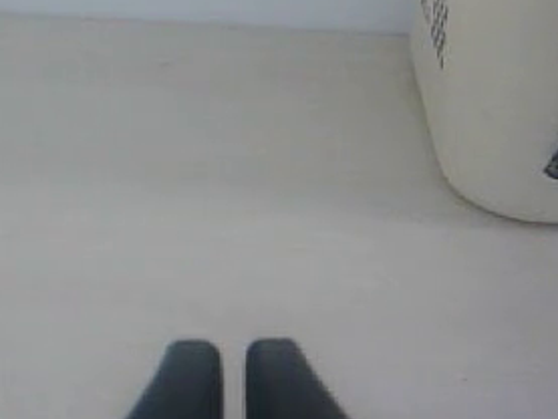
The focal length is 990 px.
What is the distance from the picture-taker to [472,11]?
43.2 centimetres

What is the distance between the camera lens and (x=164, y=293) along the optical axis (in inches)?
16.47

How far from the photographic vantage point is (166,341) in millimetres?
393

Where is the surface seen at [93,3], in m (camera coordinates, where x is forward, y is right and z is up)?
(0.662, -0.125, 0.140)

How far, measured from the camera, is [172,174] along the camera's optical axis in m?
0.499

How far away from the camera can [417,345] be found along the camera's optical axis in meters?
0.400

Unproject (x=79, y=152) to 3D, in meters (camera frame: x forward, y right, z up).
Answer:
(0.513, -0.104, 0.030)

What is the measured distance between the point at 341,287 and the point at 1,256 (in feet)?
0.491

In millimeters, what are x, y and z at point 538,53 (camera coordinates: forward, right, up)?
(412, 106, 64)

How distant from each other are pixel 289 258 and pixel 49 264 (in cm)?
10.6

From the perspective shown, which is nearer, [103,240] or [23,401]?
[23,401]

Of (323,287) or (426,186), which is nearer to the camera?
(323,287)

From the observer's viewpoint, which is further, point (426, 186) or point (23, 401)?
point (426, 186)

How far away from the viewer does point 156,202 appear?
0.477 meters

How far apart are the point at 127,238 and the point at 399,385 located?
14.4 centimetres

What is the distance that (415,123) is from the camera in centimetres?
55.9

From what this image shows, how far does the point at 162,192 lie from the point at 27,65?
16.9cm

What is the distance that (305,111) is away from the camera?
0.566 metres

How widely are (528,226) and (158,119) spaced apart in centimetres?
20.7

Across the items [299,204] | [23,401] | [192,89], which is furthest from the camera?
[192,89]

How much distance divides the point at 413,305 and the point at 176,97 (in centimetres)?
21.7

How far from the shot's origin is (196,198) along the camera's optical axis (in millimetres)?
483

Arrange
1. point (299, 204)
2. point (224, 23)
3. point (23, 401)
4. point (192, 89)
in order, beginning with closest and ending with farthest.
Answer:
point (23, 401) < point (299, 204) < point (192, 89) < point (224, 23)
